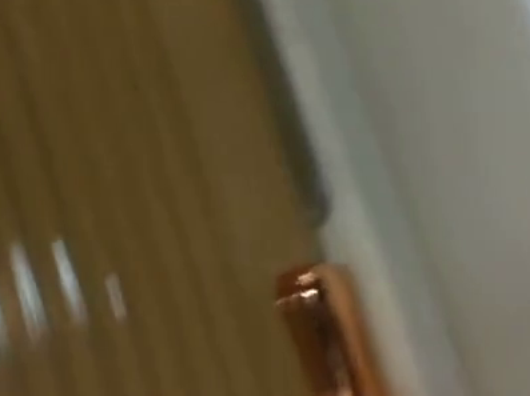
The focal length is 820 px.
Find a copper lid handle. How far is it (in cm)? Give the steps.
Position in the image: (333, 366)
Opposite edges: (306, 373), (375, 351)
Size in pixels = sqrt((375 - 306)^2 + (373 - 351)^2) = 72 px
True size: about 1.5 cm
Depth = focal length * true size / size in pixels = 820 * 1.5 / 72 = 17.1 cm
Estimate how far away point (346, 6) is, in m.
0.22
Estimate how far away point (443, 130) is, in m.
0.23
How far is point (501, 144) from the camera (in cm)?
25.2
